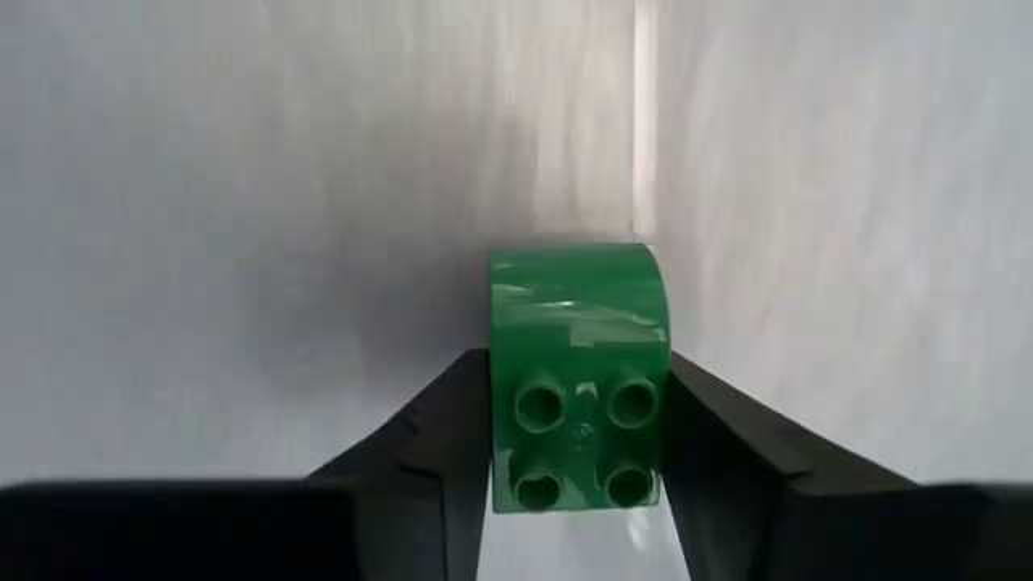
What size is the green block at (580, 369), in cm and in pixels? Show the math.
Real span ≈ 4.8 cm
Edges: (579, 246), (583, 509)
Span in pixels = sqrt((583 - 579)^2 + (509 - 246)^2) = 263 px
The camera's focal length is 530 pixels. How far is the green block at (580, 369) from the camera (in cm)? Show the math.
Depth = focal length * real span / span in pixels = 530 * 4.8 / 263 = 9.7 cm
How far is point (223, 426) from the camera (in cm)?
11.3
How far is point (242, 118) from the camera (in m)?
0.102
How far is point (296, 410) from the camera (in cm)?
11.5
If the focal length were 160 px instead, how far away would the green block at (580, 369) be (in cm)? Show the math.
Depth = focal length * real span / span in pixels = 160 * 4.8 / 263 = 2.9 cm
